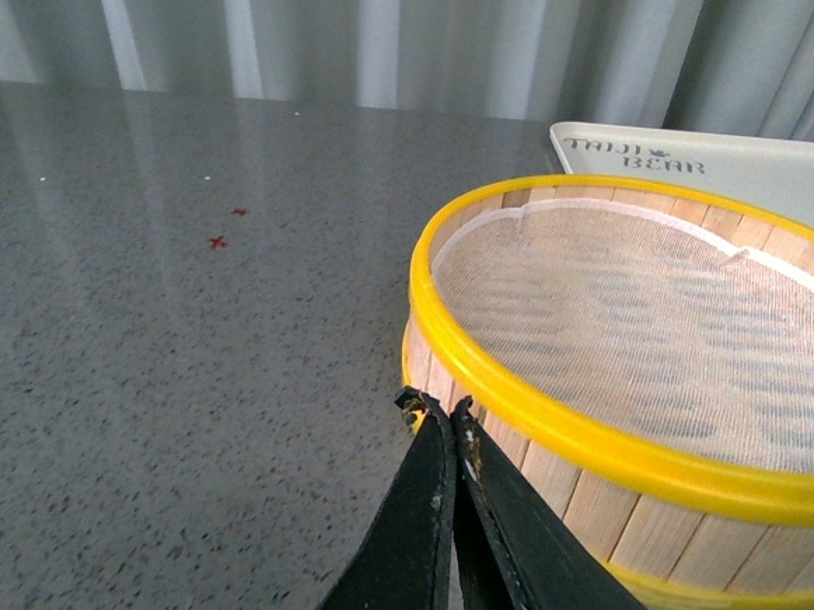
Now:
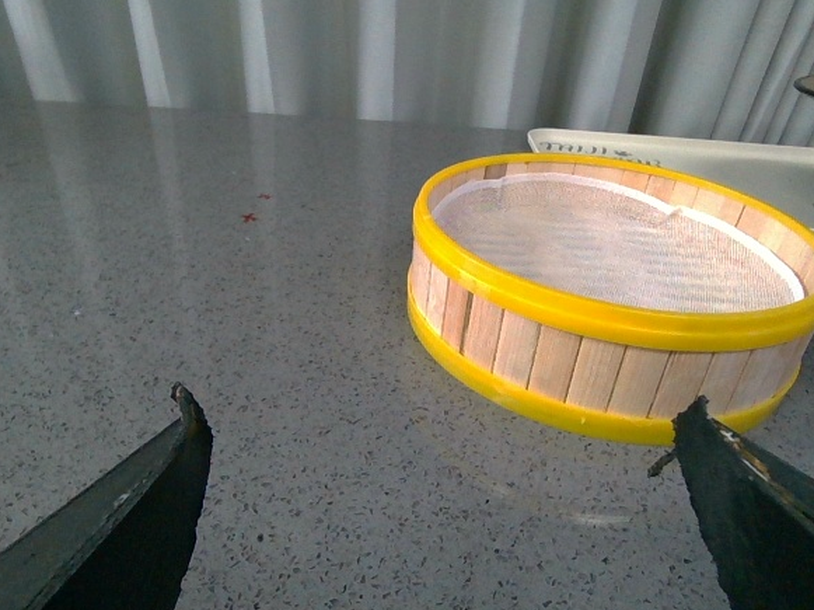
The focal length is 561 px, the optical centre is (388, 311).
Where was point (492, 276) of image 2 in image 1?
[517, 397]
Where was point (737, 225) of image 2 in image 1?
out of view
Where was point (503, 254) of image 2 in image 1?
[524, 313]
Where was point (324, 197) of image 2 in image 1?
[310, 212]
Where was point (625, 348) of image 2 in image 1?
[704, 516]
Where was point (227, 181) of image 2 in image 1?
[199, 190]
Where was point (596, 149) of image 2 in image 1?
[628, 147]
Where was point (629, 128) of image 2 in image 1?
[666, 118]
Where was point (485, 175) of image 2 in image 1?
[503, 203]
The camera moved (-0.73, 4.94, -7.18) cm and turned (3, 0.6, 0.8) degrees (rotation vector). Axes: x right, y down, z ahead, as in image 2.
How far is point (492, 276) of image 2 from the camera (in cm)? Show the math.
Match in image 1: (517, 397)
Lens distortion: small
Corrected for the turn = (517, 397) rotated by (-3, -0.6, -0.8) degrees = (513, 425)
Parallax in y = 425 - 276 = 149 px
Pixels from centre = 425 - 311 = 114 px
Depth = (focal length * move down - pixels from centre * move ahead) / parallax = (561 * 4.94 - 114 * (-7.18)) / 149 = (2771.34 - (-818.52)) / 149 = 3589.86 / 149 = 24.1 cm
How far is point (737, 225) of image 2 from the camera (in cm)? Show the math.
Match in image 1: out of view, so can't triangulate
Depth by eye ≈ 35.0 cm
